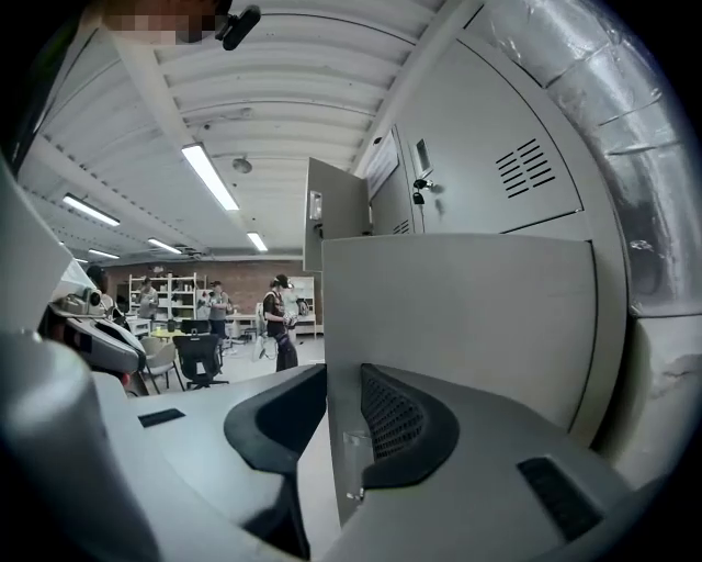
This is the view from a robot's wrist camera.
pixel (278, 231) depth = 337.8 cm
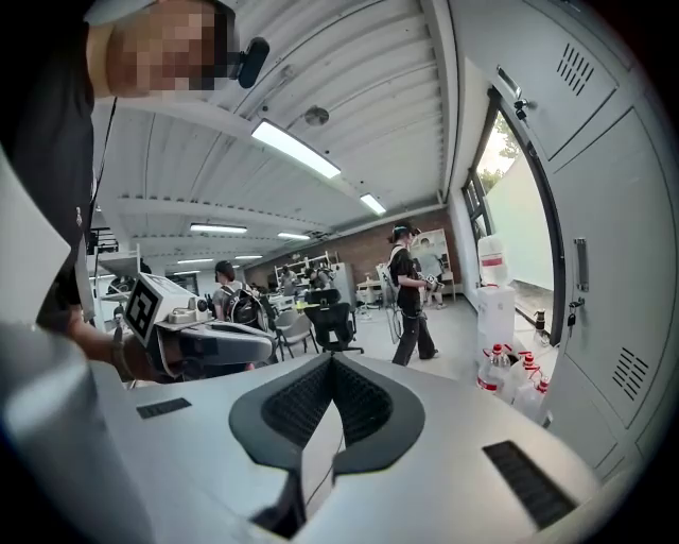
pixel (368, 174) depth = 177.7 cm
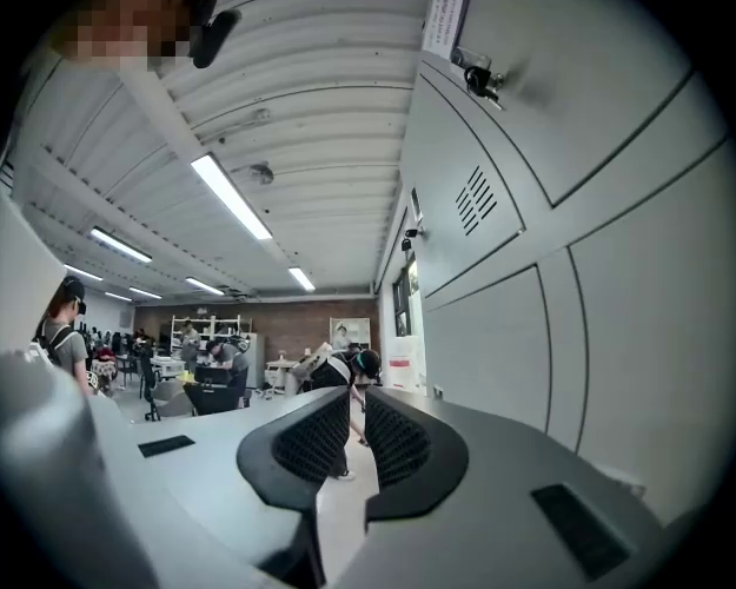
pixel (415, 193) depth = 38.5 cm
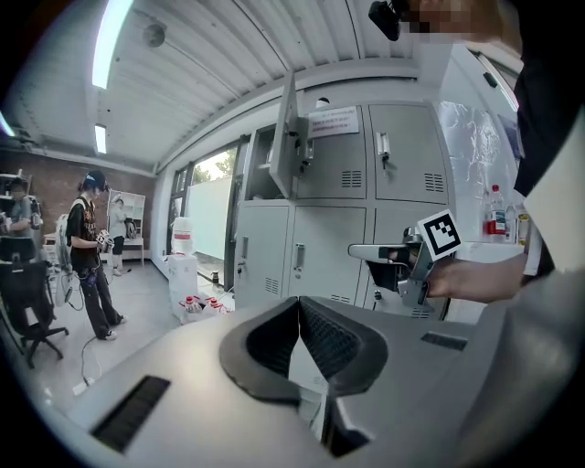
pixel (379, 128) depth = 39.5 cm
